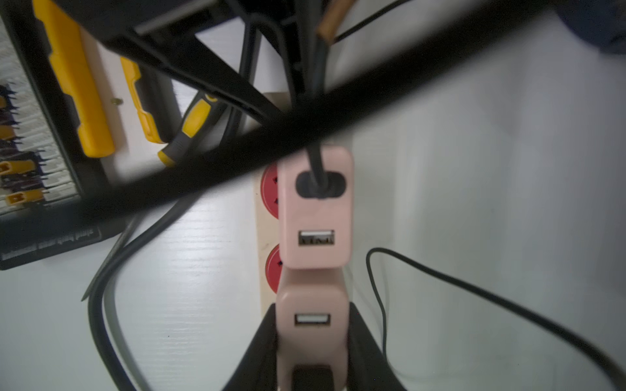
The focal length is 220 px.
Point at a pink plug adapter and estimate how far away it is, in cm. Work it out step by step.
Location: (314, 222)
Endpoints: (278, 207), (352, 206)
Span in pixels = sqrt((352 - 278)^2 + (207 - 206)^2) = 74 px
Physical span ≈ 2.7 cm
Depth = focal length * physical span / span in pixels = 220 * 2.7 / 74 = 8.0 cm
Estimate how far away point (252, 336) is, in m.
0.170
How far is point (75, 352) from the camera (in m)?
0.161
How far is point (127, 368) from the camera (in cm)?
16.6
